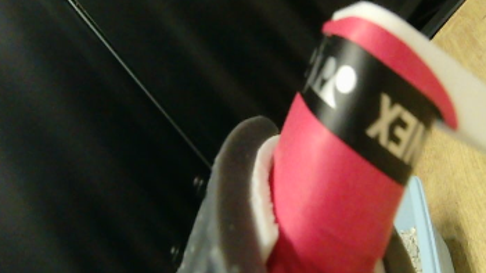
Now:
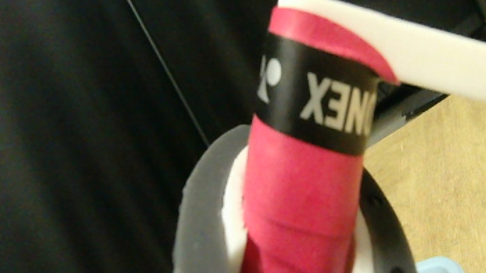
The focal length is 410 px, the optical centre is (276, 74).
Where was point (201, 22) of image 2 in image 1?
[189, 55]
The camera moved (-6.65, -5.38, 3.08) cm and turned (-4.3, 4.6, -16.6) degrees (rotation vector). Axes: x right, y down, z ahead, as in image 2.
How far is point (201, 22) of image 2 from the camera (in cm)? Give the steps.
In image 1: (189, 55)
Lens distortion: small
Corrected for the turn = (189, 55) rotated by (4.3, -4.6, 16.6) degrees = (167, -6)
Shift in x = 167 - 201 = -34 px
Pixels from centre = 167 - 276 = -109 px
Depth = (focal length × move right - pixels from centre × move ahead) / shift = (410 × (-6.65) - (-109) × 3.08) / (-34) = (-2726.5 - (-335.72)) / (-34) = -2390.78 / (-34) = 70.3 cm
